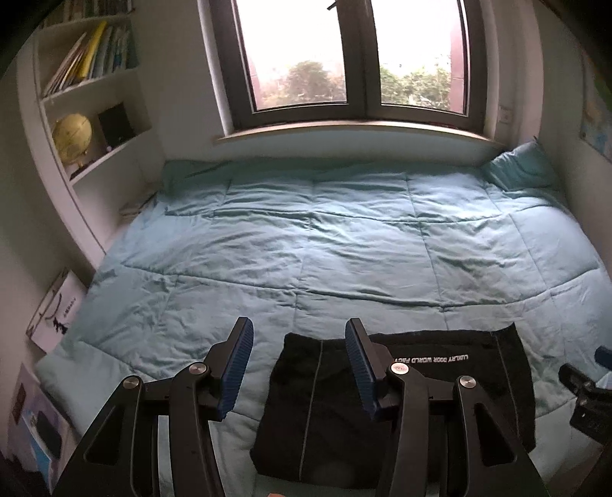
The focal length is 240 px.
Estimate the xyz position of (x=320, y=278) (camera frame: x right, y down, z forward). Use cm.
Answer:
(4.5, 5.4, 59.2)

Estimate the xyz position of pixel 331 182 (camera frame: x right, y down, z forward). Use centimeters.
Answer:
(11.3, -28.8, 86.8)

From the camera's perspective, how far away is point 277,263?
2.091ft

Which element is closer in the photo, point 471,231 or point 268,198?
point 471,231

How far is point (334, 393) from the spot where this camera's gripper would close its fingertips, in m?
0.270

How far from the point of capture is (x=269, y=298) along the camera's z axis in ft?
1.857

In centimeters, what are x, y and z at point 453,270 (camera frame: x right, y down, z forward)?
(41.4, 3.6, 54.6)

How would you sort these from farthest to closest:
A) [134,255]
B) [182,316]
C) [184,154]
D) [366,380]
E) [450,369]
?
1. [184,154]
2. [134,255]
3. [182,316]
4. [450,369]
5. [366,380]

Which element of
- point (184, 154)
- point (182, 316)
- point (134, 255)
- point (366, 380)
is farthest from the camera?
point (184, 154)

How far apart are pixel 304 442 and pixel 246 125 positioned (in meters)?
1.164

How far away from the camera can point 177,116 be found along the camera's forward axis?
32.83 inches

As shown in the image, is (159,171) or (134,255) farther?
(159,171)

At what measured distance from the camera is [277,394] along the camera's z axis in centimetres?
34.5

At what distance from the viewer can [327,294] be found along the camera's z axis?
560 mm

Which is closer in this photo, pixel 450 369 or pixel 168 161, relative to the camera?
pixel 450 369

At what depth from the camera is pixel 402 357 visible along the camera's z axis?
34.2 centimetres

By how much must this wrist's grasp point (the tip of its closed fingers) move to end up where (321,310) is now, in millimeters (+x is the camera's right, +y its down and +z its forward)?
(43, 87, 398)

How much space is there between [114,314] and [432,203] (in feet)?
3.694

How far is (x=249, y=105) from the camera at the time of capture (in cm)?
89.2

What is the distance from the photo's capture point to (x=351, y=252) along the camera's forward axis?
2.106ft

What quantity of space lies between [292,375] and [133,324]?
48.6 cm

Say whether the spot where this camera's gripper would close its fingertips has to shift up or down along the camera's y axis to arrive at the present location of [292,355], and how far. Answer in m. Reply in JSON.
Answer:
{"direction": "down", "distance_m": 0.143}

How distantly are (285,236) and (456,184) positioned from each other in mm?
698

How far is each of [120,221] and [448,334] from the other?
1318 millimetres

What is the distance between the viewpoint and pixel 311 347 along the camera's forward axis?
0.404 meters

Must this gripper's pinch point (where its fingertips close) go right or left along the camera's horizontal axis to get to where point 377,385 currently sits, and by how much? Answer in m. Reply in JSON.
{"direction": "right", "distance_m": 0.027}

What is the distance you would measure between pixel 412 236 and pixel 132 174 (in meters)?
1.323
